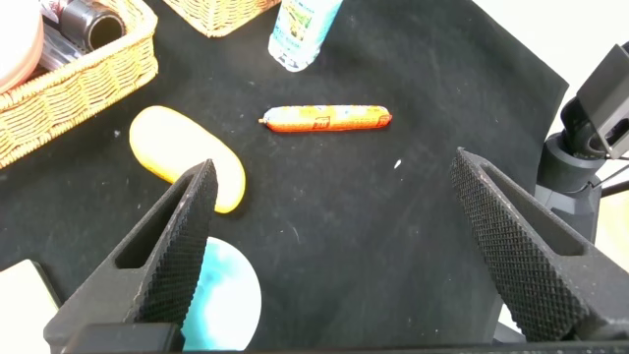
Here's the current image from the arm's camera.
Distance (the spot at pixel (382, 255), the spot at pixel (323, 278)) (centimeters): 7
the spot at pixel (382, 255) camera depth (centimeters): 34
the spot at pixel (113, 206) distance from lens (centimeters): 27
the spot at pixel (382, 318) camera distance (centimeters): 31
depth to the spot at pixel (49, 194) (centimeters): 26
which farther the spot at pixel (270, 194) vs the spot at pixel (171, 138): spot at pixel (270, 194)
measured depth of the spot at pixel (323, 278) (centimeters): 31
